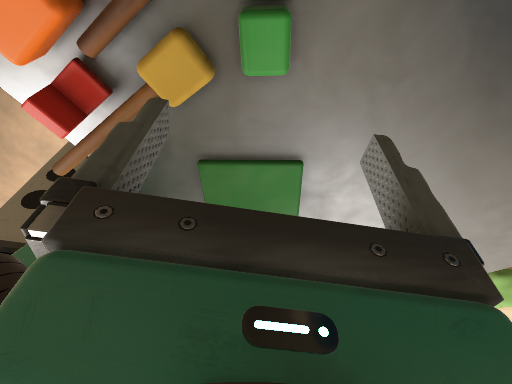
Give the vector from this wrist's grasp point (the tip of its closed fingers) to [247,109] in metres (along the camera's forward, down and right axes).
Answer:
(0.197, -0.070, -0.019)

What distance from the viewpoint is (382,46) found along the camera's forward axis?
305mm

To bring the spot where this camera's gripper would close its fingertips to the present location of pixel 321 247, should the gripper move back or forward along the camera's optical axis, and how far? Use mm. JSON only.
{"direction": "back", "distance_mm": 87}

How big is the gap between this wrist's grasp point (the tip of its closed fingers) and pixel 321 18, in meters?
0.201

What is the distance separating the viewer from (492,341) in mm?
61

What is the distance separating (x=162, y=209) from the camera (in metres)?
0.075

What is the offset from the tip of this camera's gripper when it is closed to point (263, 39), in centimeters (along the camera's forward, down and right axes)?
(11.4, -11.2, -0.1)

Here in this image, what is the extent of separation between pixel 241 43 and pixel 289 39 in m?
0.047

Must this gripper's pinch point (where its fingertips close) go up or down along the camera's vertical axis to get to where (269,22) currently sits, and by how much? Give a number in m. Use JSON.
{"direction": "up", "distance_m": 0.123}

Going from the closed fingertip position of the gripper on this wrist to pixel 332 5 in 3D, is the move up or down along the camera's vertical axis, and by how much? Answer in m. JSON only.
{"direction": "up", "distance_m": 0.150}

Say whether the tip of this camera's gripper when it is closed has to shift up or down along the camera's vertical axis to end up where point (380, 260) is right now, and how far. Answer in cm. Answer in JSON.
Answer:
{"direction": "down", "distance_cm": 5.1}

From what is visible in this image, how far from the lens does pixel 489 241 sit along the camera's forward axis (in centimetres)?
49.6

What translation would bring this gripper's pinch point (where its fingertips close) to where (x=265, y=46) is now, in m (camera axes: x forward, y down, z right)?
(0.118, -0.108, 0.001)

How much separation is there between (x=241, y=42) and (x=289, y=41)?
46 millimetres

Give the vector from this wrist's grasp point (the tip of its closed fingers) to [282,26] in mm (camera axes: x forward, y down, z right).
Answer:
(106, -120, 17)

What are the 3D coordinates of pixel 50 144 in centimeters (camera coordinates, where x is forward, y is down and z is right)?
(158.7, -26.1, -113.1)

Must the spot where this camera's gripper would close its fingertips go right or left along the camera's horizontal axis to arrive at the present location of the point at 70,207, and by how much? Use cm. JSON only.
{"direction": "left", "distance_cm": 5.4}

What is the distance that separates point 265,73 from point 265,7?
57 mm

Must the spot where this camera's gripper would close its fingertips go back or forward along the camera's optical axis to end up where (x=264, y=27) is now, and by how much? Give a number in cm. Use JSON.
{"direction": "forward", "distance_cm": 10.7}

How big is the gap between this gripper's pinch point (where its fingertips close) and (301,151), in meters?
0.241
